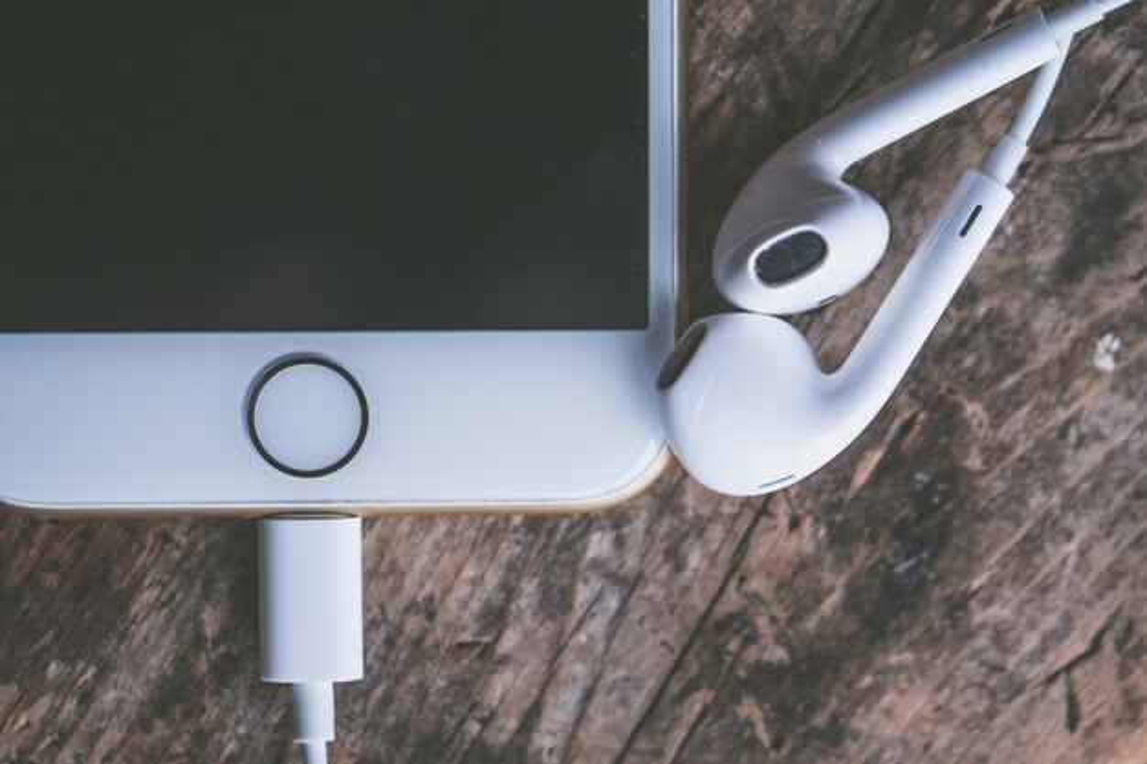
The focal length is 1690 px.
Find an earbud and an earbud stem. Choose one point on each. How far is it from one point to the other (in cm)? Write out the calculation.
Earbud: pixel (838, 204), depth ~ 14.4 cm
Earbud stem: pixel (928, 94), depth ~ 14.6 cm
Offset across the image ~ 1.3 cm
Depth offset = 14.6 - 14.4 = 0.2 cm
Total distance = sqrt(offset across the image**2 + depth offset**2) = sqrt(1.3**2 + 0.2**2) = 1.3 cm
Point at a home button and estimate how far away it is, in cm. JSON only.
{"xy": [306, 416], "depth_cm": 15.6}
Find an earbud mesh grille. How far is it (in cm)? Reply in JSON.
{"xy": [790, 257], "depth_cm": 14.5}
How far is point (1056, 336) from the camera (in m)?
0.164
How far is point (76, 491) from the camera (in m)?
0.156
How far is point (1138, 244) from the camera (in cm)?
16.3
